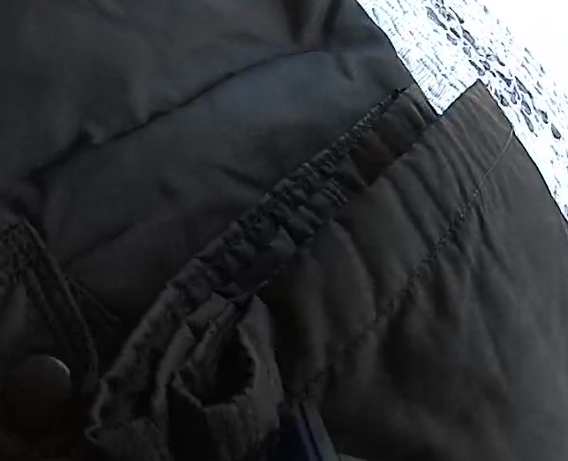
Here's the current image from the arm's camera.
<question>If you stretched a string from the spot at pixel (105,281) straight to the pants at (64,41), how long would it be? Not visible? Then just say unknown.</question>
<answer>7.6 cm</answer>
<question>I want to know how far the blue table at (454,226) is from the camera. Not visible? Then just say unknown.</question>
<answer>unknown</answer>
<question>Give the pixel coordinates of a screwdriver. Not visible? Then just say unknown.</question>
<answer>unknown</answer>
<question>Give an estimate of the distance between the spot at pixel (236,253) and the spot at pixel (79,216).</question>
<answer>4.2 cm</answer>
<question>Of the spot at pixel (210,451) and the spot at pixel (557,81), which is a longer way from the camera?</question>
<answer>The spot at pixel (557,81)</answer>
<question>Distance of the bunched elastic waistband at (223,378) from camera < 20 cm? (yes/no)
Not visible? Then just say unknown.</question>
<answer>Yes</answer>
